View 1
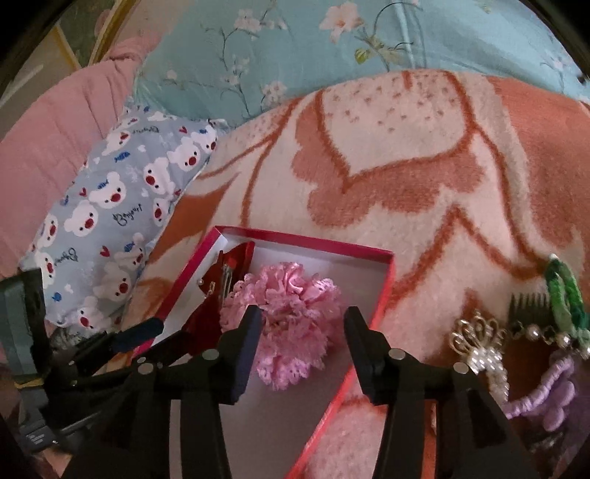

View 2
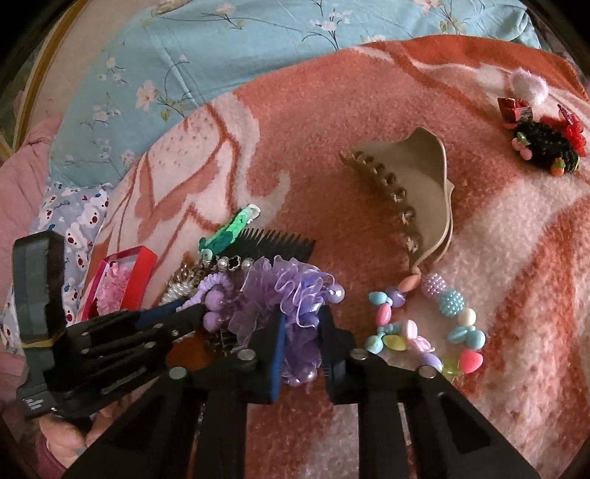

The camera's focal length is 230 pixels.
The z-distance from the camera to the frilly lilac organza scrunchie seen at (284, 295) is 11.6 cm.
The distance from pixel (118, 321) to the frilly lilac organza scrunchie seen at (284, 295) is 15.4 cm.
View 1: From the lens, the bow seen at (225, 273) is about 21.3 cm away.
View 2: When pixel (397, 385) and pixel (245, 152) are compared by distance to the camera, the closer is pixel (397, 385).
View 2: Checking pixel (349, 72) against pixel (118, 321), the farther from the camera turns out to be pixel (349, 72).
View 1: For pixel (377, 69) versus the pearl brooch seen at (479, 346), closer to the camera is the pearl brooch seen at (479, 346).
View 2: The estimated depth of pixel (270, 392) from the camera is 6.3 cm.
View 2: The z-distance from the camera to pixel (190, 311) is 15.7 cm.
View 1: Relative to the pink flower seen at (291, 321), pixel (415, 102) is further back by 7.7 cm.
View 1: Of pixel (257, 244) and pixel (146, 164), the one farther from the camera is pixel (146, 164).
